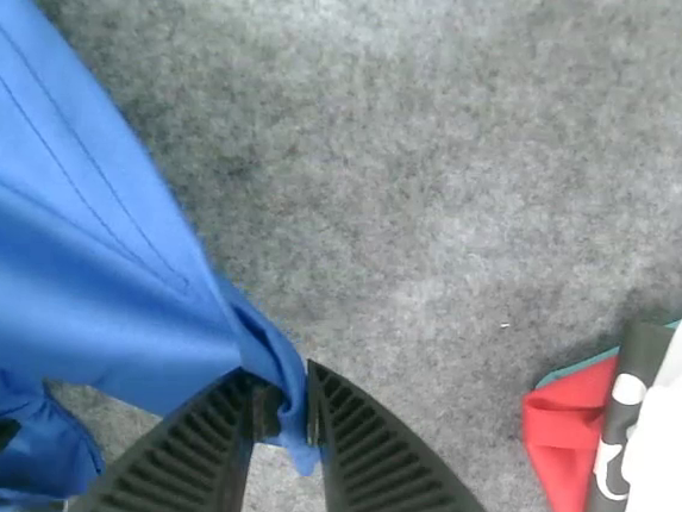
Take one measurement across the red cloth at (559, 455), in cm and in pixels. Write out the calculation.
True span ≈ 2.2 cm
Edges: (526, 449), (592, 461)
Span in the image = √((592 − 526)² + (461 − 449)²) = 67 px
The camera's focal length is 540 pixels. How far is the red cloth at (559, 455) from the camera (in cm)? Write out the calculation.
Distance = focal length × true span ÷ span in the image = 540 × 2.2 ÷ 67 = 17.7 cm
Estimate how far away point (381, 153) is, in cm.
16.9
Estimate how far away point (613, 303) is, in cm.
18.9
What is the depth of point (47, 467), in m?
0.184
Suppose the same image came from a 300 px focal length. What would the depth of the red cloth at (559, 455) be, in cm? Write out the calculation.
Distance = focal length × true span ÷ span in the image = 300 × 2.2 ÷ 67 = 9.9 cm
